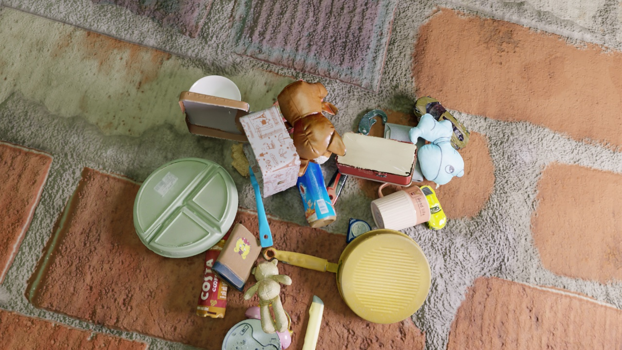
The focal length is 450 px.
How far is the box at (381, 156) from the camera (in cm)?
97.4
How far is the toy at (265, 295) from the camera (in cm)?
89.8
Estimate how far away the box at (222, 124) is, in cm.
90.1
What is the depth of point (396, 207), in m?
0.945
